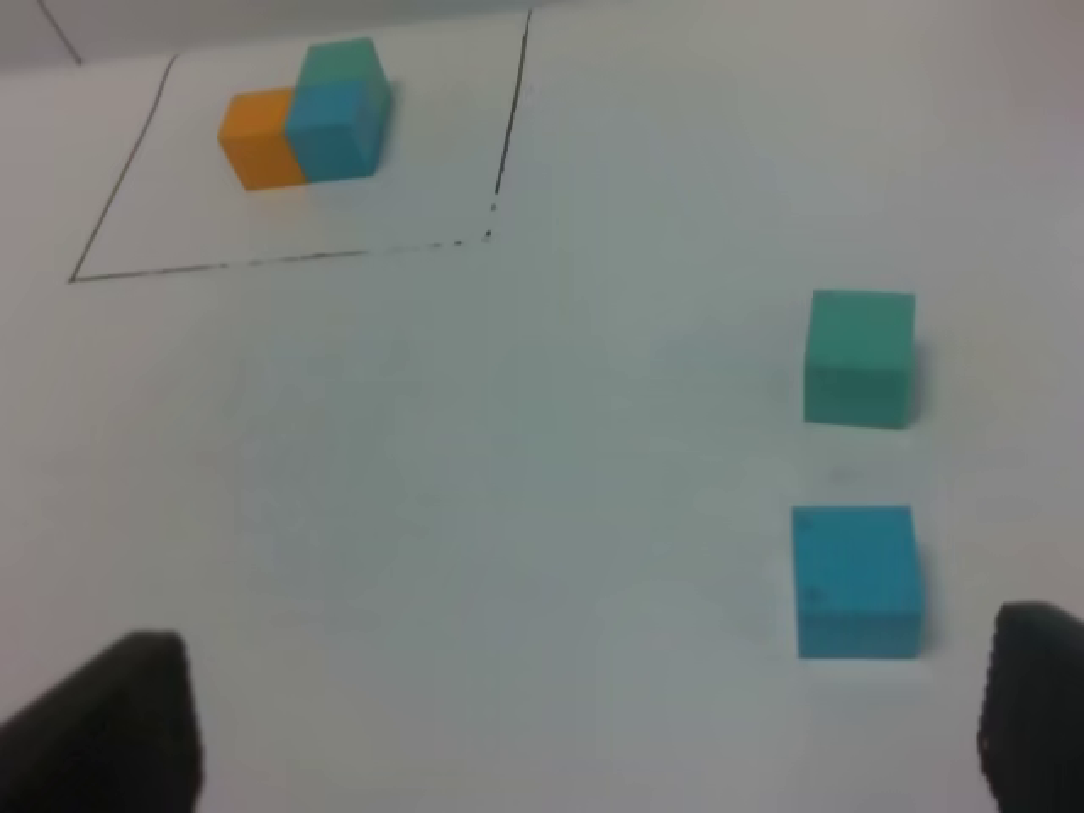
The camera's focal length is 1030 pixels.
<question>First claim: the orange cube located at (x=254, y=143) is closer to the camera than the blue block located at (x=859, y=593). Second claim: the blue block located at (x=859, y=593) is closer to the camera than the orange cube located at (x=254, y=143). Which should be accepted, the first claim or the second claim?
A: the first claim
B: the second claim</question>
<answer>B</answer>
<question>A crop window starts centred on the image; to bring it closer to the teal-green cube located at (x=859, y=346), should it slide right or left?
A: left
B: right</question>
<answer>B</answer>
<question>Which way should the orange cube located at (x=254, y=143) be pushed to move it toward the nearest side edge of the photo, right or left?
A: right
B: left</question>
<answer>B</answer>
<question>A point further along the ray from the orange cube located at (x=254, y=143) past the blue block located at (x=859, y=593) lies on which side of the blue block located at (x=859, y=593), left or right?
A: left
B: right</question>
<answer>B</answer>
